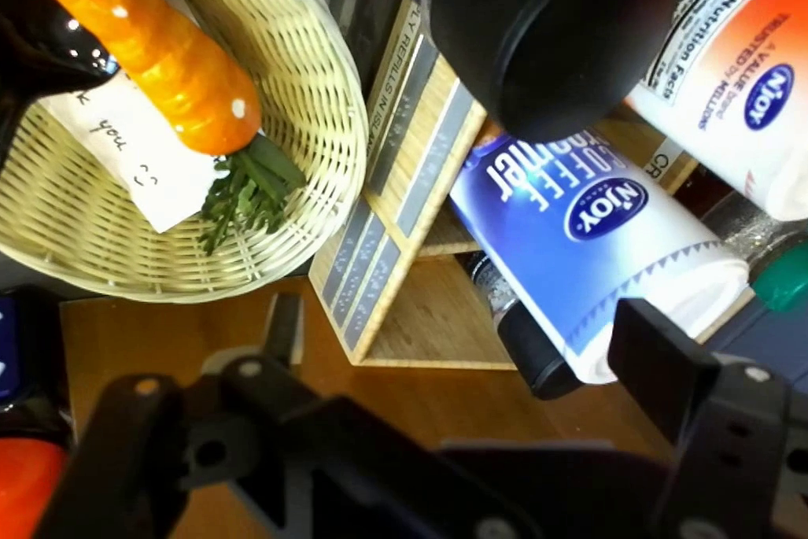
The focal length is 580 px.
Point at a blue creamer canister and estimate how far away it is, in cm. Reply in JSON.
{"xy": [581, 243], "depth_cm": 22.7}
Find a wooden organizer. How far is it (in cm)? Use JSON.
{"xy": [432, 319], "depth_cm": 41.4}
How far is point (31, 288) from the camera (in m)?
0.332
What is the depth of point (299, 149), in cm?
30.8
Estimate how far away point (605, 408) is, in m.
0.407
